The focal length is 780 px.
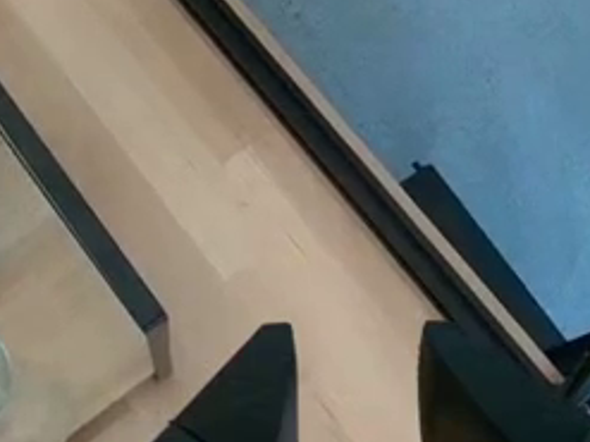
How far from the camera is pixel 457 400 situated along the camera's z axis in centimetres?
8.5

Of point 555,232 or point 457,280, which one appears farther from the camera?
point 555,232

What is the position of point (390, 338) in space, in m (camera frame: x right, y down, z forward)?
(0.062, 0.076, 0.507)

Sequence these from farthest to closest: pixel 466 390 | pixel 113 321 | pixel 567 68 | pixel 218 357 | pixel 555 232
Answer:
pixel 567 68 → pixel 555 232 → pixel 218 357 → pixel 113 321 → pixel 466 390

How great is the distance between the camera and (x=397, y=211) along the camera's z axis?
52.3 centimetres

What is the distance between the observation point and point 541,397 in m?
0.08

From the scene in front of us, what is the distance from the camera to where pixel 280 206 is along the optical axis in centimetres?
52.5

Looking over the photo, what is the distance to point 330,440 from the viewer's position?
48.1 centimetres

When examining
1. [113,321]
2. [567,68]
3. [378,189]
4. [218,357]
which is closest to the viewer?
[113,321]

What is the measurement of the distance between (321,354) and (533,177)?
1130 mm

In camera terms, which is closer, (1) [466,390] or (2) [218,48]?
(1) [466,390]

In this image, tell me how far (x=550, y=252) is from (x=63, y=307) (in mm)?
1202

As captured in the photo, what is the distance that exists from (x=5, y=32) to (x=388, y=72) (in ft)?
3.61

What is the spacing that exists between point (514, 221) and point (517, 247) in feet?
0.17

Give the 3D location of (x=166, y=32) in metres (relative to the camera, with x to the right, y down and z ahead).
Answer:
(-0.093, -0.135, 0.557)

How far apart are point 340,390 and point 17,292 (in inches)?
8.12

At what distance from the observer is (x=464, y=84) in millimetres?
1570

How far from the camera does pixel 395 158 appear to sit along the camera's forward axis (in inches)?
59.03

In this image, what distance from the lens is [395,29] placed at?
5.218ft

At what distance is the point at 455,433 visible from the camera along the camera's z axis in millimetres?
86

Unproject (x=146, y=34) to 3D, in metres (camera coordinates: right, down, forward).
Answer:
(-0.106, -0.133, 0.554)

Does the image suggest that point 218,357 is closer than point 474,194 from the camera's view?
Yes

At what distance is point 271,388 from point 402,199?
45.0 centimetres
